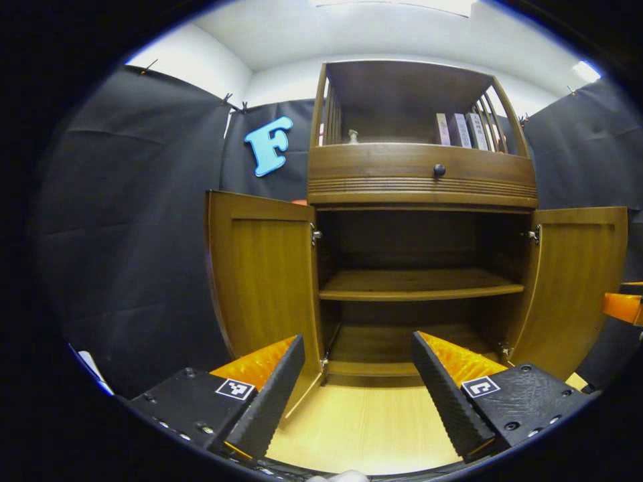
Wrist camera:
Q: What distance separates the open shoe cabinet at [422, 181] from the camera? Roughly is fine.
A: about 15 inches
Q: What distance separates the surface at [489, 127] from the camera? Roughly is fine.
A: about 16 inches
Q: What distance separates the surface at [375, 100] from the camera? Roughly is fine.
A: about 23 inches
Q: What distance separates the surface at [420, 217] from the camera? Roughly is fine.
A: about 28 inches
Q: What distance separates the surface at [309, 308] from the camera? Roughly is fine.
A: about 16 inches
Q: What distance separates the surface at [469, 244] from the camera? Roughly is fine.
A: about 26 inches
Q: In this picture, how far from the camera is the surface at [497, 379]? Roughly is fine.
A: about 2 inches
